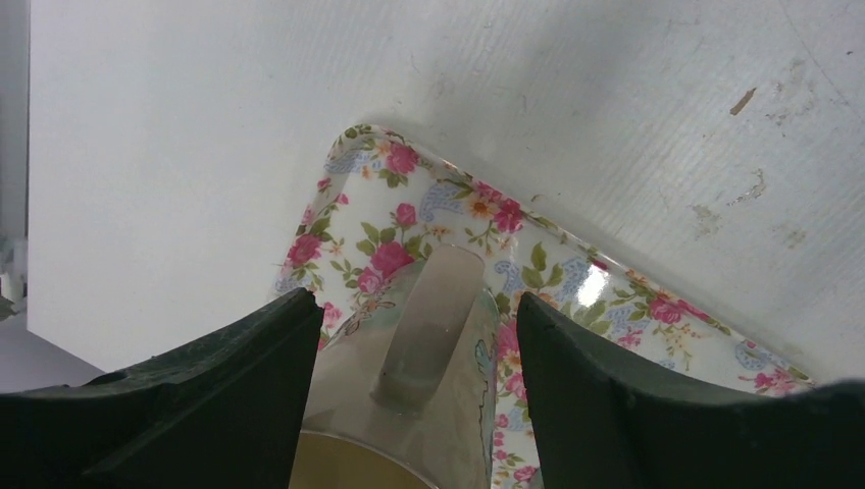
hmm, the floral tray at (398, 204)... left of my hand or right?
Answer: To line up with the floral tray at (398, 204), the gripper must shift left.
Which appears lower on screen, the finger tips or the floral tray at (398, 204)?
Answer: In the picture, the finger tips appear lower than the floral tray at (398, 204).
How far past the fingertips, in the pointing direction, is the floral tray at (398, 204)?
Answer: Measured along the approach axis, the fingertips are short of the floral tray at (398, 204) by 92 millimetres.
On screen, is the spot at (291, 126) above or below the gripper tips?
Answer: In the image, the spot at (291, 126) is above the gripper tips.
